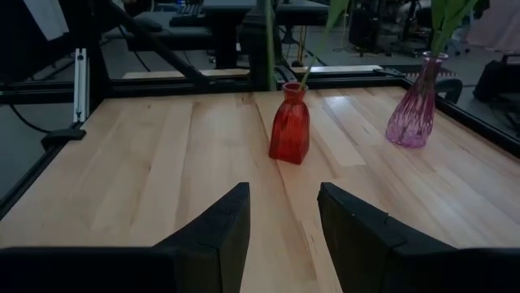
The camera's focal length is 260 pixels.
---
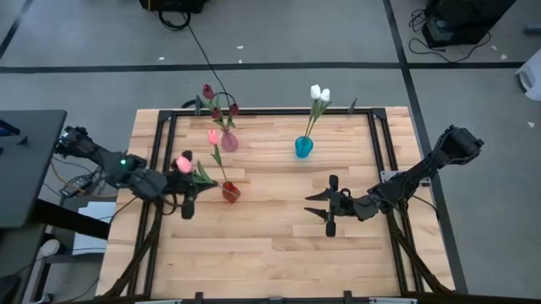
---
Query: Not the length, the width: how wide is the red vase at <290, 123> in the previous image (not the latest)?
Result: ~5.2 centimeters.
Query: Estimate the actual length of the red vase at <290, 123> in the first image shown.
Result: ~11.5 centimeters.
